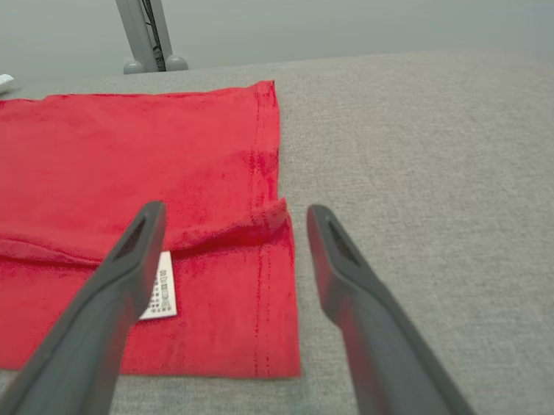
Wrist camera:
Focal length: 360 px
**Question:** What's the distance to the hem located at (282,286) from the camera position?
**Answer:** 18 cm

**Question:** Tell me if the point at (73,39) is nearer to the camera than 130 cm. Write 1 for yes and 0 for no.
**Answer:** 1

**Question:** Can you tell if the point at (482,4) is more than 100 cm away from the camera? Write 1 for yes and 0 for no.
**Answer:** 0

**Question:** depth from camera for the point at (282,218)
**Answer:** 19 cm

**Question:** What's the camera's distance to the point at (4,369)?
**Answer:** 15 cm

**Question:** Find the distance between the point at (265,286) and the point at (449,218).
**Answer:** 11 cm

